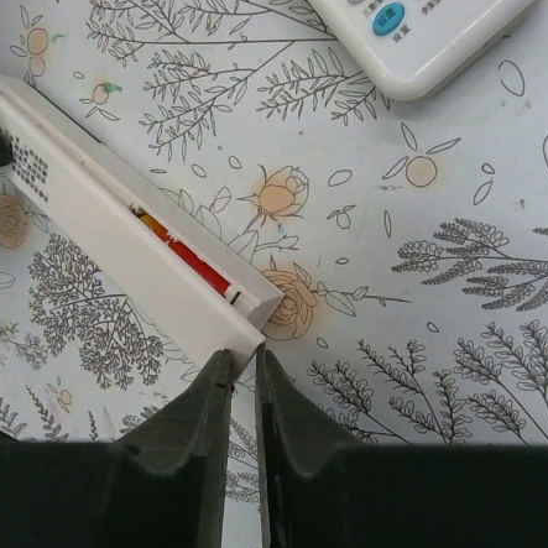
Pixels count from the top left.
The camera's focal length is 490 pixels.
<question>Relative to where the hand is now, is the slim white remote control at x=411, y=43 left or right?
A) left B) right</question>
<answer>B)</answer>
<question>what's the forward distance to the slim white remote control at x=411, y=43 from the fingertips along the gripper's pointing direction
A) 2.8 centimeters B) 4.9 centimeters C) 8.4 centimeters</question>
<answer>B)</answer>
